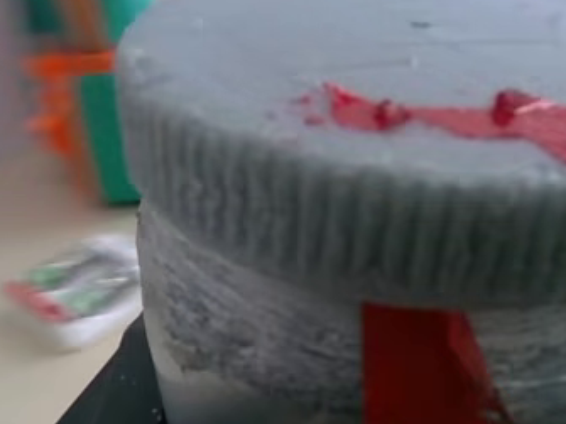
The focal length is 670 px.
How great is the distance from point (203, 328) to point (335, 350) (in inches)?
0.44

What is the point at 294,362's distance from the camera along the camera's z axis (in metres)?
0.053

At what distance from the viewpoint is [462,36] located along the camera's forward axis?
0.062 meters

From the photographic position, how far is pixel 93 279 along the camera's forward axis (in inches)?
14.25

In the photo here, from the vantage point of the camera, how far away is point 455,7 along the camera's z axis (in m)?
0.066

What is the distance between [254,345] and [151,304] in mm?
12

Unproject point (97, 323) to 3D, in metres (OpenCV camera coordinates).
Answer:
(-0.094, 0.057, 0.337)

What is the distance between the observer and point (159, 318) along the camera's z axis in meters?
0.059

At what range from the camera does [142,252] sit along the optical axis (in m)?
0.060

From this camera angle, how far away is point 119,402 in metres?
0.067

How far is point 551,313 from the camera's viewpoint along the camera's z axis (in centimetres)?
5.3

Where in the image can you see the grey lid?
[431,95]

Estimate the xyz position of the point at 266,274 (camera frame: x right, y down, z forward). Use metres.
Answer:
(-0.001, 0.005, 0.052)
